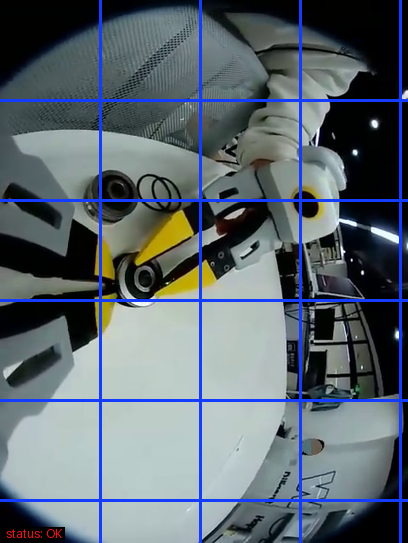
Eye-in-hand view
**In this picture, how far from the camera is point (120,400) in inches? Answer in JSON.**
{"answer_in": 4.5}

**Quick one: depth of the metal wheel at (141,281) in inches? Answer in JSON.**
{"answer_in": 5.0}

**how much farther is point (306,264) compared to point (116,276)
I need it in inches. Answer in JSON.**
{"answer_in": 20.5}

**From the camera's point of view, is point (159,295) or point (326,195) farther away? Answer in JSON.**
{"answer": "point (159,295)"}

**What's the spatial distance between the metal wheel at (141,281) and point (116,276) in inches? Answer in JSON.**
{"answer_in": 0.7}

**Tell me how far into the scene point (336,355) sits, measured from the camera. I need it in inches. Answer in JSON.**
{"answer_in": 109.7}

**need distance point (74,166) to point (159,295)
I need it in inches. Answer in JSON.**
{"answer_in": 5.1}

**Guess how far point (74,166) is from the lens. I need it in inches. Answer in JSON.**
{"answer_in": 3.9}

